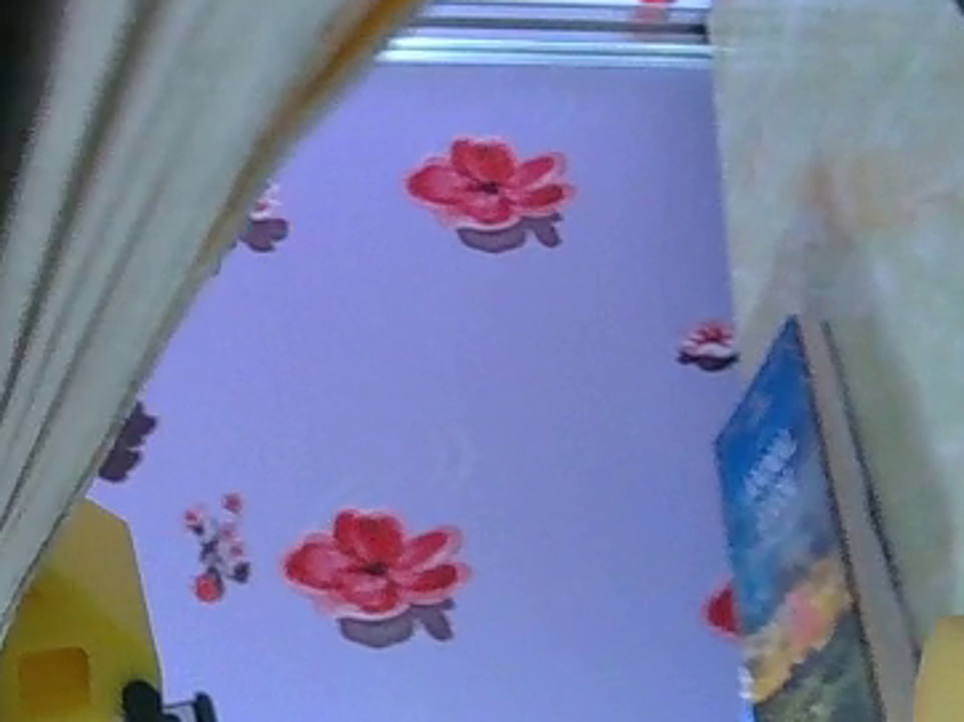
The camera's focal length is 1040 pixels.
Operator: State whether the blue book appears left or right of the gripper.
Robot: right
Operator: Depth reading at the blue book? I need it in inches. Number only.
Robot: 18.4
